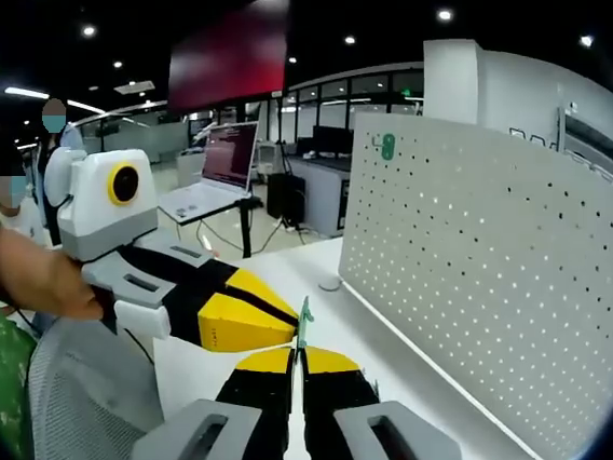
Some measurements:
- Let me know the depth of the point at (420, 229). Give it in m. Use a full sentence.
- From the viewpoint of this photo, the point at (420, 229) is 0.32 m away.
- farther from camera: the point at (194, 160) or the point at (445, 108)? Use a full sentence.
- For the point at (194, 160) versus the point at (445, 108), the deeper object is the point at (194, 160).
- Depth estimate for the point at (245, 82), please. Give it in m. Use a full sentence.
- Looking through the camera, the point at (245, 82) is about 0.51 m away.
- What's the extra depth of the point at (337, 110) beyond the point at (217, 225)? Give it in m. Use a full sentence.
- The depth of the point at (337, 110) exceeds that of the point at (217, 225) by 1.47 m.
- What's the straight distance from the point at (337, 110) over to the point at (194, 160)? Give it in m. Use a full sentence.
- Between the point at (337, 110) and the point at (194, 160), the distance is 2.98 m.
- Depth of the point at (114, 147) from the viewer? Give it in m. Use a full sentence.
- The image puts the point at (114, 147) at a depth of 3.69 m.
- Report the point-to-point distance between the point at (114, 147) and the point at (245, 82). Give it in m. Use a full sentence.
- In the real scene, the point at (114, 147) and the point at (245, 82) are separated by 5.60 m, point to point.
